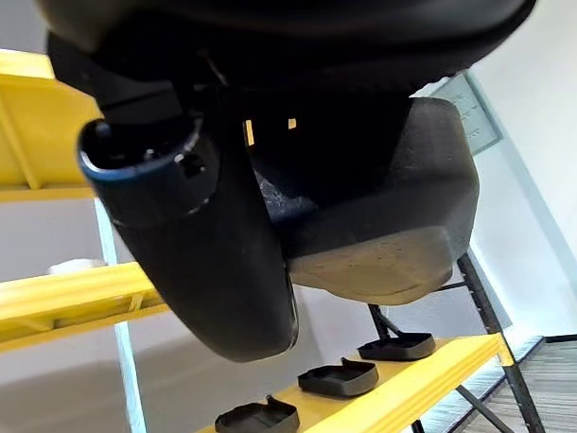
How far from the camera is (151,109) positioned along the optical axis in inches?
2.19

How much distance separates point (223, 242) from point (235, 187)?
0.042ft

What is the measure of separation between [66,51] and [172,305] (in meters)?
0.059

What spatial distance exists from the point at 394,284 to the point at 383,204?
3.2cm

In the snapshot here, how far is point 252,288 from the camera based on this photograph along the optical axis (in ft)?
0.243

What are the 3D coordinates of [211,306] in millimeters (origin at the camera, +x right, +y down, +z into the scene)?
(-21, 24, 75)

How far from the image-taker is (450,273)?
100 millimetres

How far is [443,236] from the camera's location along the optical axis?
0.080 metres

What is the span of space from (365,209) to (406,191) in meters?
0.011

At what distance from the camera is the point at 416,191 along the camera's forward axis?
0.075 m

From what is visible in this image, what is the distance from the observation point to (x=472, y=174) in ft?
0.264

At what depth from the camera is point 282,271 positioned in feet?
0.260

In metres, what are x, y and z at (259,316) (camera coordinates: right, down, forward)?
(-0.008, 0.028, 0.080)

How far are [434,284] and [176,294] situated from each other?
8.1 cm

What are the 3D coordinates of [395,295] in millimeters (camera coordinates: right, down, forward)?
(38, 28, 101)

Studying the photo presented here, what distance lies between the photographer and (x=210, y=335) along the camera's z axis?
3.24 inches

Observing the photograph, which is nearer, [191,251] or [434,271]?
[191,251]

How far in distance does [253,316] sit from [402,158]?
5.8cm

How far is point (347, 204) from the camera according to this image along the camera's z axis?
0.247 ft
